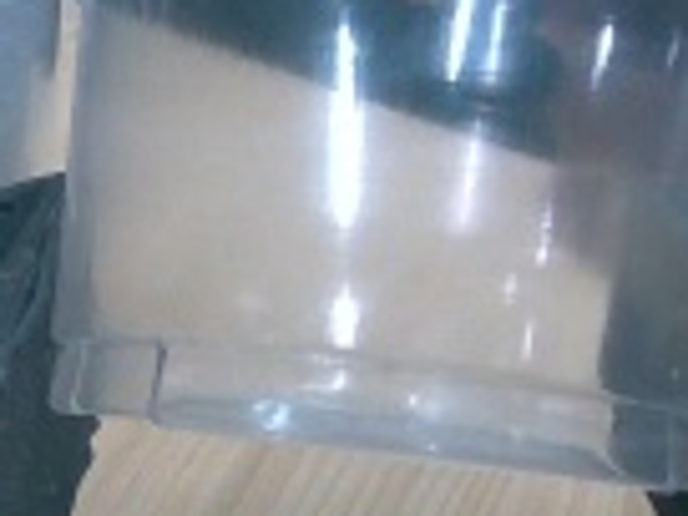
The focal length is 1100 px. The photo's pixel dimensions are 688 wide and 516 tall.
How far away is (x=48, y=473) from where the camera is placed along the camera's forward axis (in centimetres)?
8.5

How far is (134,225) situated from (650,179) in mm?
37

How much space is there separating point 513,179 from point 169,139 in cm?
2.5

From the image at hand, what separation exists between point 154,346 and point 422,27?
2.9 cm

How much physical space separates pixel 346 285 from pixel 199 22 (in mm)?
22

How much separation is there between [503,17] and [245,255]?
24 mm

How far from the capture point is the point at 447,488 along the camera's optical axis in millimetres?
357

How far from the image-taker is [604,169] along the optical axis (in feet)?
0.256

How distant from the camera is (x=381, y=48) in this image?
7.6 centimetres

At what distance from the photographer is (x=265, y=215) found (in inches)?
3.05

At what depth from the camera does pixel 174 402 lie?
7.8 centimetres

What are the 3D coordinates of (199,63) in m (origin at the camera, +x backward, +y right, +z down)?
(-0.078, -0.010, -0.014)

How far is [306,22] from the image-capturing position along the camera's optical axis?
7.7 cm

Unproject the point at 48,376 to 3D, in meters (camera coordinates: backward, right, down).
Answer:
(-0.084, -0.023, 0.009)

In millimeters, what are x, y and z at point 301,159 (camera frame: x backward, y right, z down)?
(-77, -3, -7)

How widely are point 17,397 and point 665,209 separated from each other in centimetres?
4.7

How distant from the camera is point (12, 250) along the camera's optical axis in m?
0.088

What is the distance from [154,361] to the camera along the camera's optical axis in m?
0.078
